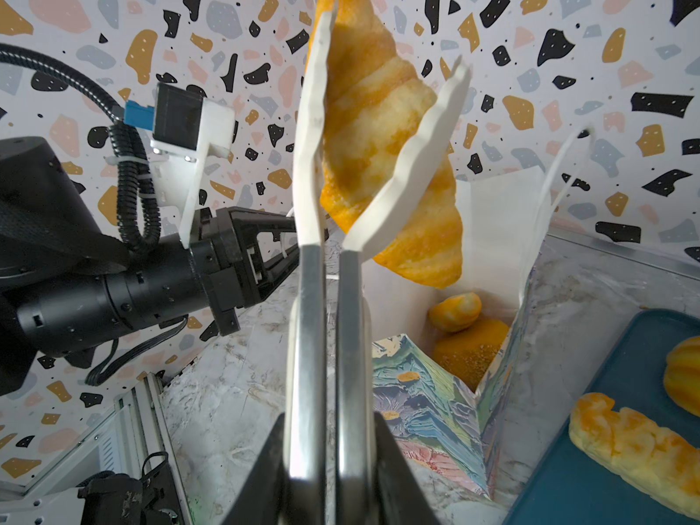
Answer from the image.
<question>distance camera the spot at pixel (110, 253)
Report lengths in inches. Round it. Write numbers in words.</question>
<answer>seven inches</answer>
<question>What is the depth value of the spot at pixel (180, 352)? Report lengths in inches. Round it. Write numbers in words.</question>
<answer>twenty-six inches</answer>
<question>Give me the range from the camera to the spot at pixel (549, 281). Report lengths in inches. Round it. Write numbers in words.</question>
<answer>nineteen inches</answer>
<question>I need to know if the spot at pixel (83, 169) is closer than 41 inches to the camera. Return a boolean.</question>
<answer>true</answer>
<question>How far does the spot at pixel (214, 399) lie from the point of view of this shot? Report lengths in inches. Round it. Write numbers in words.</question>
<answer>twenty-one inches</answer>
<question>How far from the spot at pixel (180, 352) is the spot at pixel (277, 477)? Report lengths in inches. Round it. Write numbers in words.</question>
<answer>twenty-nine inches</answer>
